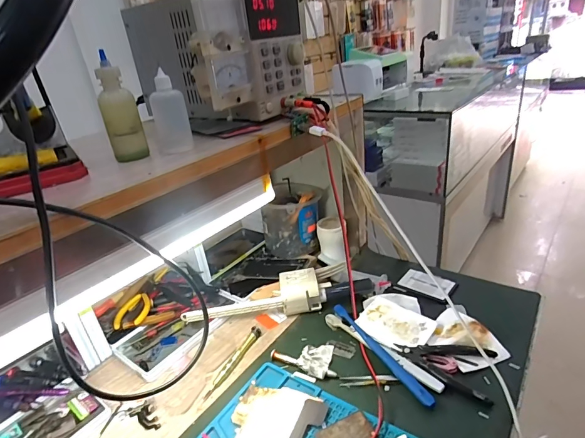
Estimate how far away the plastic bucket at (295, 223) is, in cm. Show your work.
Opposite edges: (287, 178), (287, 258)
Real size across the view ≈ 16.1 cm
Apparent size = 258 − 178 = 80 px
Focal length ≈ 370 px
Depth = focal length × real size ÷ apparent size = 370 × 16.1 ÷ 80 = 74.5 cm
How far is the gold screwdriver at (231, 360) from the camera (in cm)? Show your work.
Opposite edges: (259, 327), (203, 400)
Real size across the view ≈ 12.9 cm
Apparent size = √((259 − 203)² + (400 − 327)²) = 92 px
Depth = focal length × real size ÷ apparent size = 370 × 12.9 ÷ 92 = 51.9 cm
